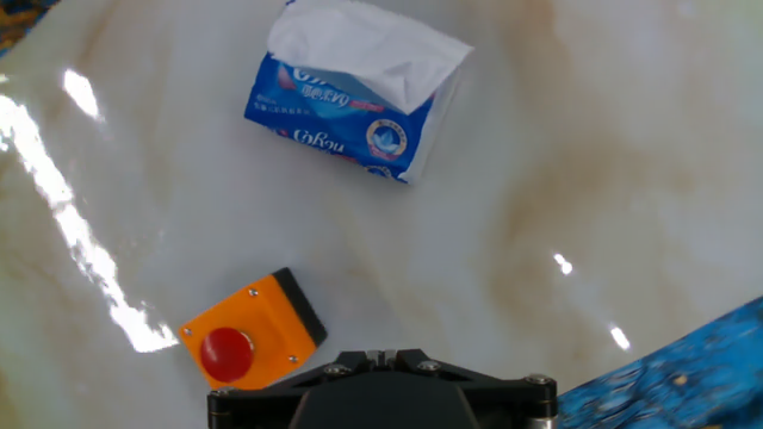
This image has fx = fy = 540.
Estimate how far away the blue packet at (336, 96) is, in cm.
38.9
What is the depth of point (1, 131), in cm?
50.0
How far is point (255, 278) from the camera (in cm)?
46.4
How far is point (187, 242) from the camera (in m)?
0.474
